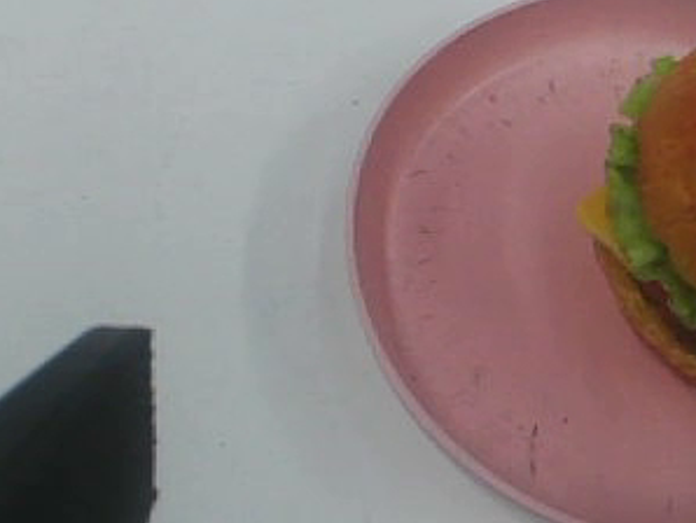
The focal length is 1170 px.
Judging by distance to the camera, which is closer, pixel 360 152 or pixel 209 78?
pixel 360 152

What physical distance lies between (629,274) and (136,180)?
0.183 metres

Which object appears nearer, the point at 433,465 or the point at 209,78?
the point at 433,465

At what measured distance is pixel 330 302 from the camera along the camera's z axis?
40.1 centimetres

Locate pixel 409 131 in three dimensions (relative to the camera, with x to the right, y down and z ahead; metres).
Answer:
(0.022, -0.046, 0.413)

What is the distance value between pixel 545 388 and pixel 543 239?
55mm

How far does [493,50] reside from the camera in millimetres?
425

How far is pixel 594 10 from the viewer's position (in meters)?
0.430

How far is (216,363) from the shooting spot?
394 mm

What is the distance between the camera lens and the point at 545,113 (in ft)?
1.400

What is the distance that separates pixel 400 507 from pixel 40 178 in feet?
0.592

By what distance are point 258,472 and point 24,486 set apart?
0.284 m

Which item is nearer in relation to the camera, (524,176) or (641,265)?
(641,265)

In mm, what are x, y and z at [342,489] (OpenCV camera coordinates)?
(-1, 68, 368)

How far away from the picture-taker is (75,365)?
10.9 centimetres

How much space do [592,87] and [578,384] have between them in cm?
12.1

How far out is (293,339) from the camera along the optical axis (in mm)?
395

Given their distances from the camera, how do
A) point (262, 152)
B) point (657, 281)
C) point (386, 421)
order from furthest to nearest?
point (262, 152) → point (386, 421) → point (657, 281)

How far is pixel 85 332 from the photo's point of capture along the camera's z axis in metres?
0.400

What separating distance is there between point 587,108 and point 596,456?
13.4 cm

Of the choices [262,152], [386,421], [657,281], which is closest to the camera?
[657,281]

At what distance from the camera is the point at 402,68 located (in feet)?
1.483

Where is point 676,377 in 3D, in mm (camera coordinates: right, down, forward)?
(104, 37, 371)
